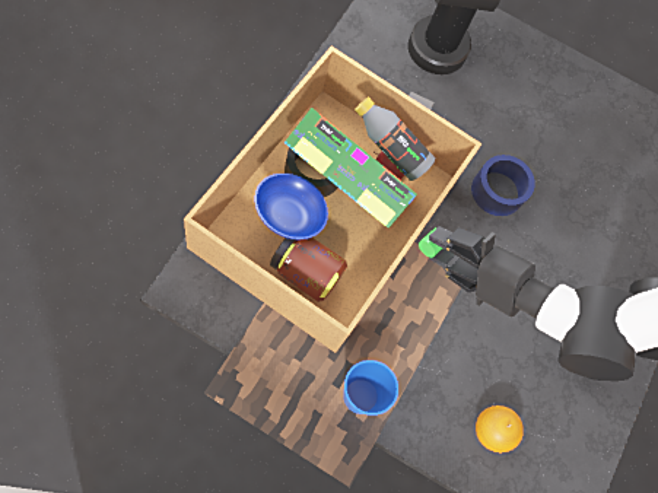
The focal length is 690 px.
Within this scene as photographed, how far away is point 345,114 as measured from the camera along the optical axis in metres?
1.280

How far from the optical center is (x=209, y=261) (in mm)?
1130

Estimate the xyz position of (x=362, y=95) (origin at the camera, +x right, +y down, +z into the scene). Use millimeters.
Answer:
(58, -264, 1231)

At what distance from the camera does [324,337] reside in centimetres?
108.6

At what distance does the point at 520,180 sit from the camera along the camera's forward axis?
1264 millimetres

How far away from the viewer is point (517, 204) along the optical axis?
3.991 ft

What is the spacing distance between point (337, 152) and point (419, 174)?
14.6 cm

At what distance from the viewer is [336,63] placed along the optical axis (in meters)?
1.204

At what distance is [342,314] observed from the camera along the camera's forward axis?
44.85 inches

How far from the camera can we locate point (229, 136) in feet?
6.881

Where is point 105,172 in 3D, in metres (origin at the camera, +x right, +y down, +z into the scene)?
(-0.648, -0.214, 1.993)

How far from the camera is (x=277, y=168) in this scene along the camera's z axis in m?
1.219

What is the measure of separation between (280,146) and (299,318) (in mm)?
330

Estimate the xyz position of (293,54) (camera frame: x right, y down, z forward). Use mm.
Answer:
(-114, -611, 2239)
